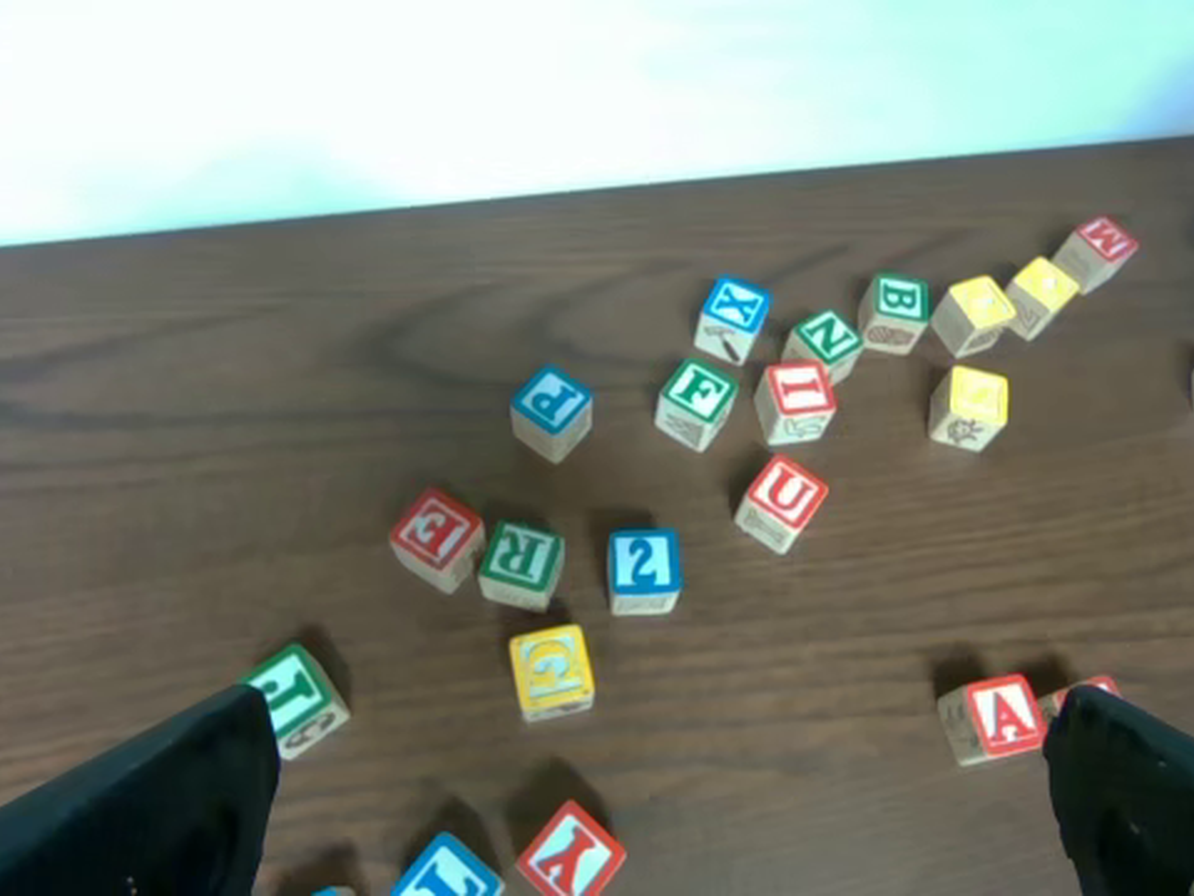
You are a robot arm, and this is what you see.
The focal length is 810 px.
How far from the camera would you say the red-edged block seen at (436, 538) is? 35.0 cm
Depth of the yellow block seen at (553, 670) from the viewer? 32.9 cm
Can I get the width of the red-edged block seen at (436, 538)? 3.6 cm
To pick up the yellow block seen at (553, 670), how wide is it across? 2.9 cm
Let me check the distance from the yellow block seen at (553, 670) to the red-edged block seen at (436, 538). 7.7 cm
